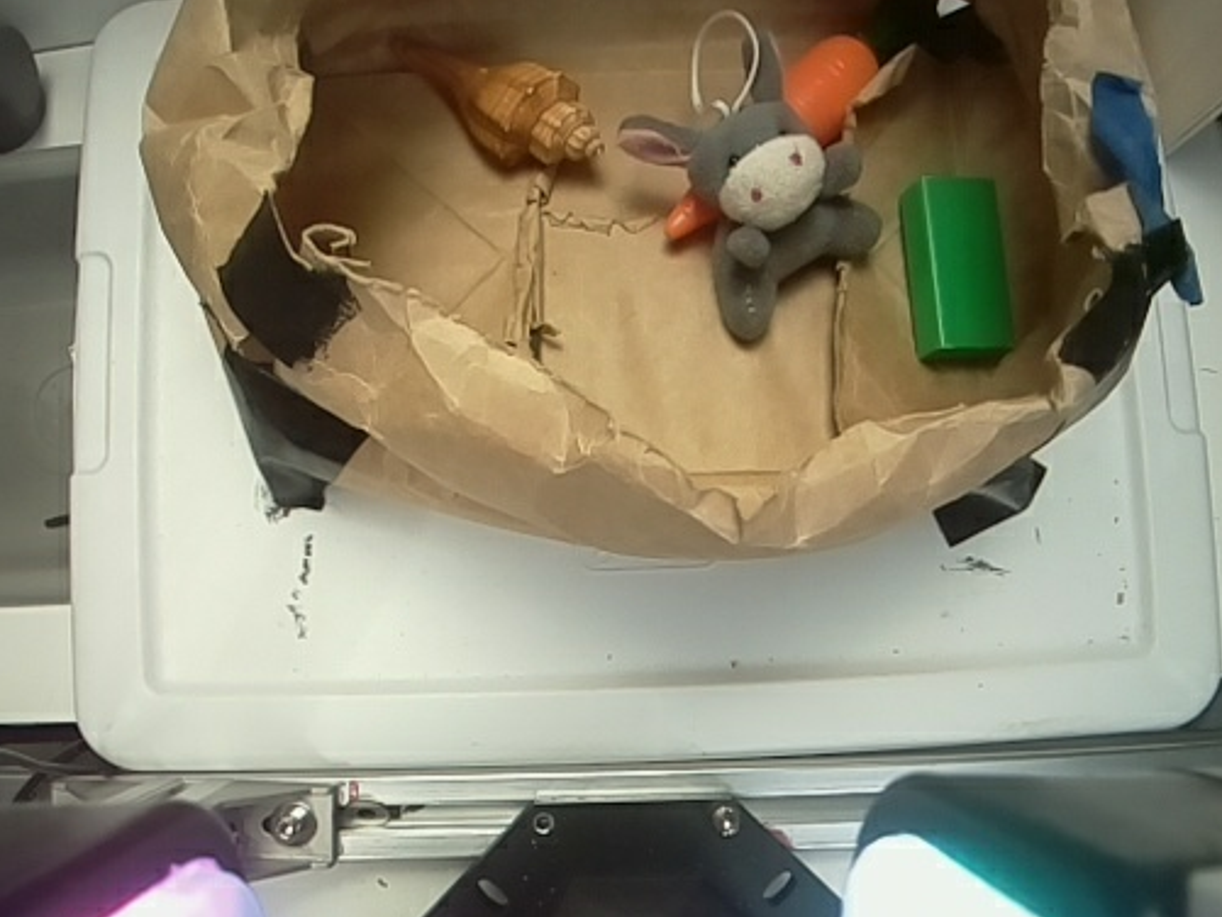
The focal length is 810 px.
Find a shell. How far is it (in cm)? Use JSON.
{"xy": [503, 108], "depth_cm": 26.0}
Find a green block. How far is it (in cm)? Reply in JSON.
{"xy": [954, 269], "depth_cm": 26.2}
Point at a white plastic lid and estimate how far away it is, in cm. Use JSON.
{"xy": [637, 642], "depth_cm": 27.5}
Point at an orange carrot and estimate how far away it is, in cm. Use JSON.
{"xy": [825, 81], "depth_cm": 25.8}
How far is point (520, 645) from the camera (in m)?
0.276
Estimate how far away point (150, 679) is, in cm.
28.0
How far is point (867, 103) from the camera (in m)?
0.266
